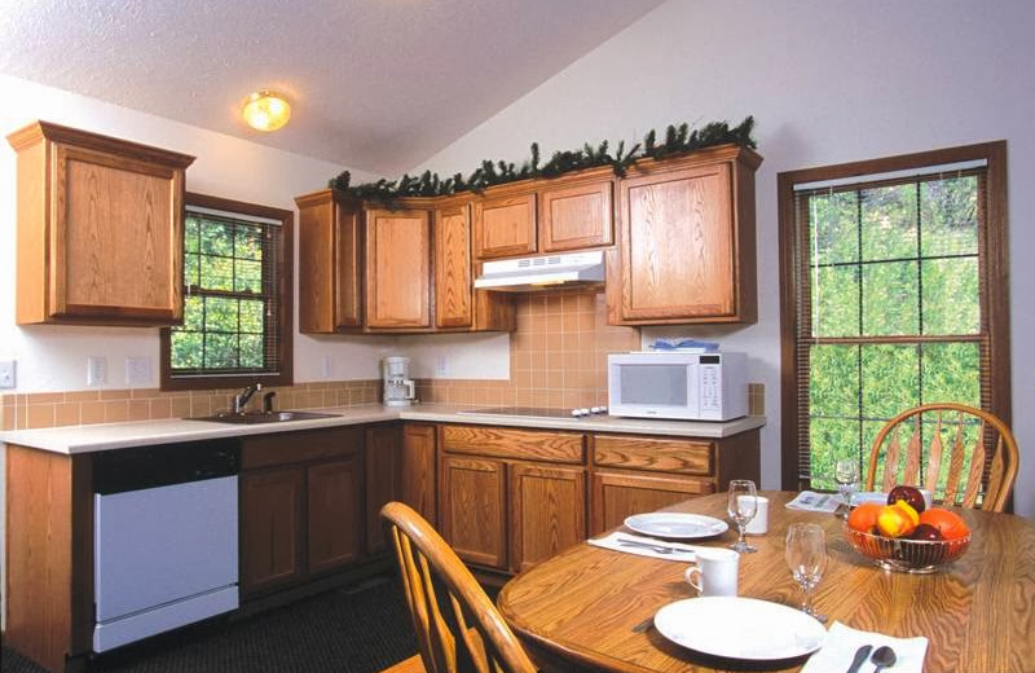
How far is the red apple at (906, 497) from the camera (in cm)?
150.2
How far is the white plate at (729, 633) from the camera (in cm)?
106.4
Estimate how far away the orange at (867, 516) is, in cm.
140.2
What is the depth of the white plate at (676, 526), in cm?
166.8
